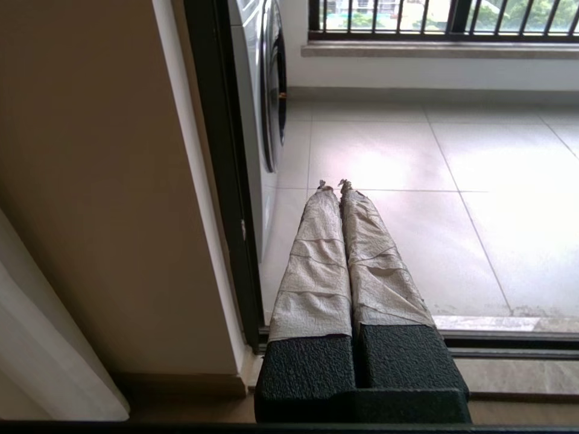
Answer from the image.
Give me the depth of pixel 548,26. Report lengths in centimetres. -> 193 centimetres
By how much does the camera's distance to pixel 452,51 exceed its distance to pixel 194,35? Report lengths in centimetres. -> 143 centimetres
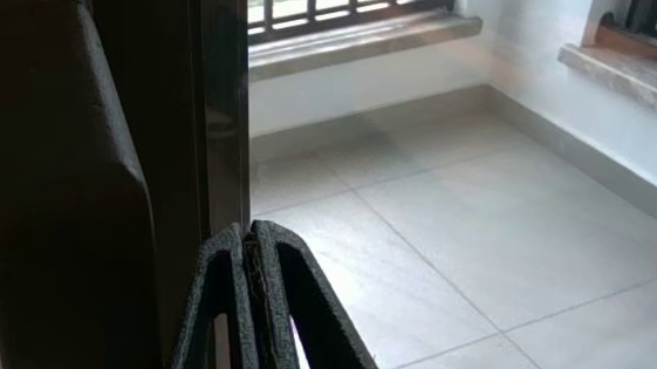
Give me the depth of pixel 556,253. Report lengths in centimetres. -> 173 centimetres
